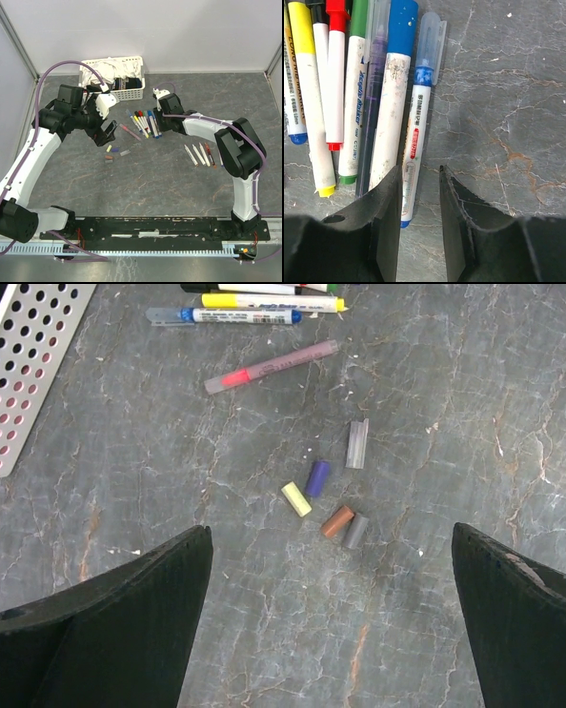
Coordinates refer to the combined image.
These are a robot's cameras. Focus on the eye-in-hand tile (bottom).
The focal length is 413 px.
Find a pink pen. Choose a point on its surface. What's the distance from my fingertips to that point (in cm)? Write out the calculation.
Where the fingertips would meet: pixel (329, 531), depth: about 14.9 cm
Pink pen: pixel (272, 366), depth: about 35.1 cm
Ahead = object depth - fingertip depth = 35.1 - 14.9 = 20.2 cm
Right of the fingertips: about -5.1 cm
Down from the fingertips: about -11.5 cm
Straight-line distance = sqrt(ahead^2 + right^2 + down^2) = sqrt(20.2^2 + (-5.1)^2 + (-11.5)^2) = 23.8 cm
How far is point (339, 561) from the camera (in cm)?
36.4
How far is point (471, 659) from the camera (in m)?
0.360
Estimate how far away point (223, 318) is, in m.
0.351
